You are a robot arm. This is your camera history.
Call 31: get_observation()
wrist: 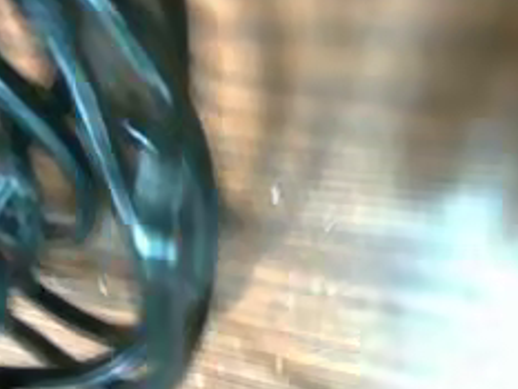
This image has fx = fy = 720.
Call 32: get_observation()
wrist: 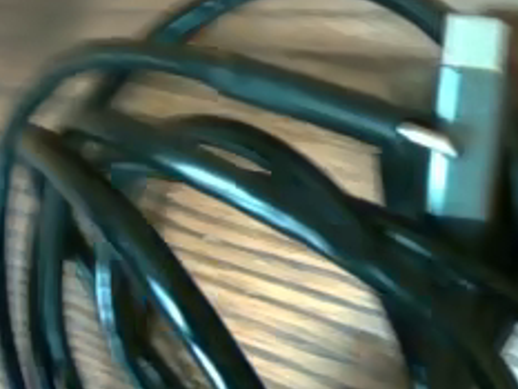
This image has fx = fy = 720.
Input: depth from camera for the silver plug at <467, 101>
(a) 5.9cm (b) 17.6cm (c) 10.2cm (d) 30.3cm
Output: c
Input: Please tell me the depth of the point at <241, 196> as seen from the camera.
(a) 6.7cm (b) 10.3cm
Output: b
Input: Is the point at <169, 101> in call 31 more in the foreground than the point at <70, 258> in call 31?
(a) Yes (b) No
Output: a
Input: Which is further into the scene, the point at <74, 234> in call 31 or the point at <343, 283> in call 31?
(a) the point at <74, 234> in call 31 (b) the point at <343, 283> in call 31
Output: a
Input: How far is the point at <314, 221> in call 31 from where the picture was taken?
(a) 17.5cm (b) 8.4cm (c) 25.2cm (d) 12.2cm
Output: d
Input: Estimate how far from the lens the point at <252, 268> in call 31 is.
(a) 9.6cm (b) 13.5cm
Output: b
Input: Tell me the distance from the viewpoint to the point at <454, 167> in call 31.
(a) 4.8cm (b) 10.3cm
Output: b
